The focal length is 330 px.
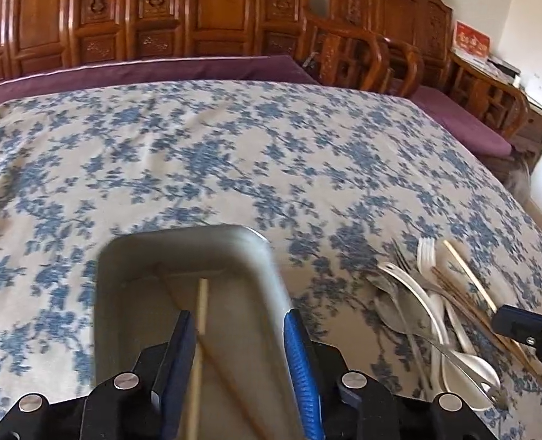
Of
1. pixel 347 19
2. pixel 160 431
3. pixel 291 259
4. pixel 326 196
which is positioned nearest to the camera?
pixel 160 431

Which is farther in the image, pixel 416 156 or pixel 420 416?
pixel 416 156

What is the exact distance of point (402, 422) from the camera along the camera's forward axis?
64 mm

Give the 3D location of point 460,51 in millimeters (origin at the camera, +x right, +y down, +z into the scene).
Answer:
(1045, -922, 1377)

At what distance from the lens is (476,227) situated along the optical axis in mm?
403

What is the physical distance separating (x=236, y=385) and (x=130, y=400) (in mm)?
156

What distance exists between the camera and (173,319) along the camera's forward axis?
0.757ft

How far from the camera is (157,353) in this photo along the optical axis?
0.09m

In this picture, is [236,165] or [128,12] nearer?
[236,165]

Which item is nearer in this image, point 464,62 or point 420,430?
point 420,430

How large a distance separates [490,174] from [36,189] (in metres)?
0.76

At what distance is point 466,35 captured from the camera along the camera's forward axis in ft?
4.35

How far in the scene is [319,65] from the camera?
1073 millimetres

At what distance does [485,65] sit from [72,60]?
6.676 ft

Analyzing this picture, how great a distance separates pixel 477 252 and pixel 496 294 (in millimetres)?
66

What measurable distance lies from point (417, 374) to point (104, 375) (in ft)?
0.78

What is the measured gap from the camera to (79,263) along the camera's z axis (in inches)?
9.92

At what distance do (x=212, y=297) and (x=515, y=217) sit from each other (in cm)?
52.5

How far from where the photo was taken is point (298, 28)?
115.7 cm

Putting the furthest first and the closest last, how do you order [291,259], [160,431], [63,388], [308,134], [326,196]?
1. [308,134]
2. [326,196]
3. [291,259]
4. [63,388]
5. [160,431]

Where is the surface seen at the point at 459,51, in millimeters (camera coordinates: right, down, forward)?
(1037, -920, 1376)

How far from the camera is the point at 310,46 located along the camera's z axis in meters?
1.13

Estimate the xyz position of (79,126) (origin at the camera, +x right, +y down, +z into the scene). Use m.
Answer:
(-0.289, -0.149, 0.423)
